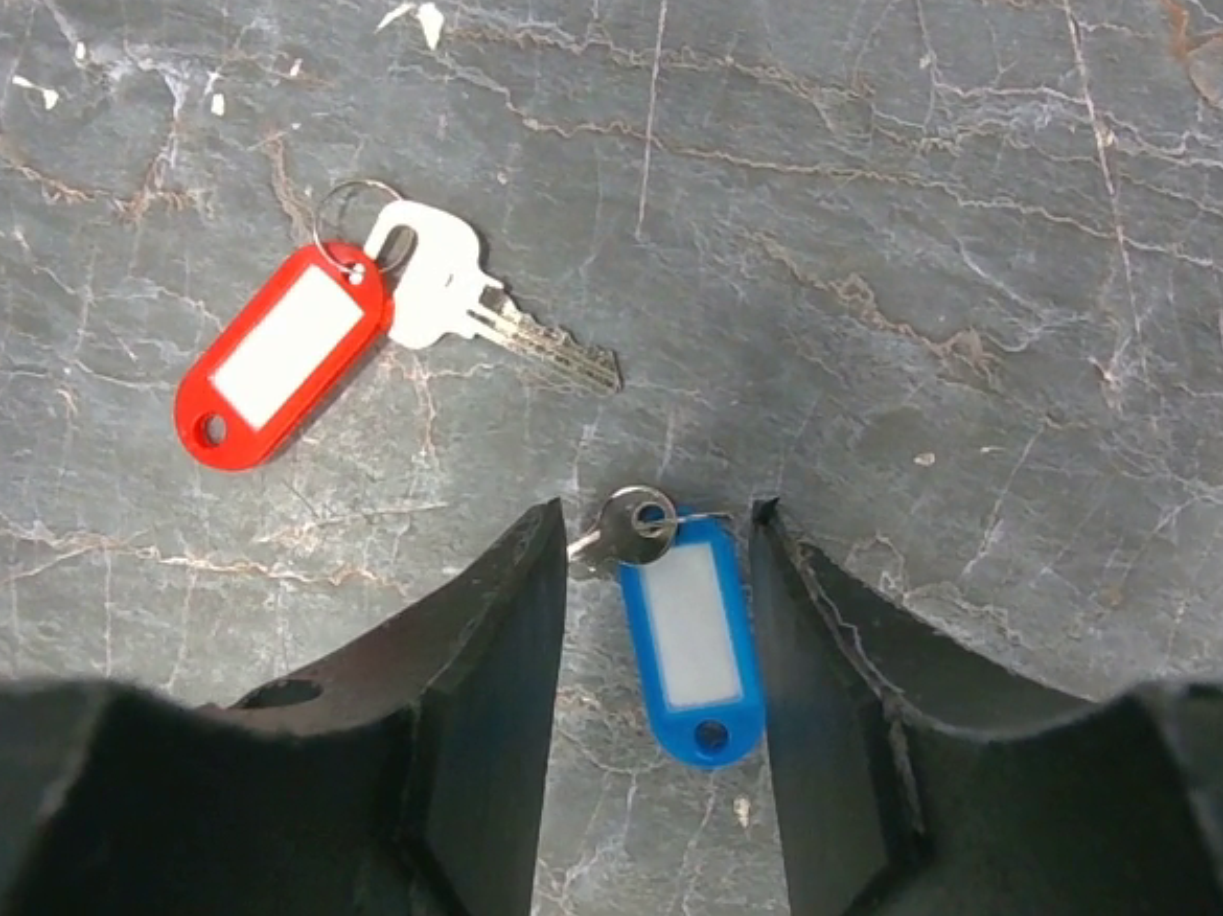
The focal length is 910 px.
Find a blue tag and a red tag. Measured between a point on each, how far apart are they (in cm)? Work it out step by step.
Blue tag: pixel (680, 590), depth ≈ 16.7 cm
Red tag: pixel (316, 314), depth ≈ 16.3 cm
Difference in the image plane ≈ 8.3 cm
Depth difference = 16.7 - 16.3 = 0.4 cm
Straight-line distance = √(difference in the image plane² + depth difference²) = √(8.3² + 0.4²) = 8.3 cm
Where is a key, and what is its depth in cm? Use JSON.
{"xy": [452, 302], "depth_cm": 16.5}
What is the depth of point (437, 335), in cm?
16.6
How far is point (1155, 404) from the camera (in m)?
0.169
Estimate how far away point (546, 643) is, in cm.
11.9
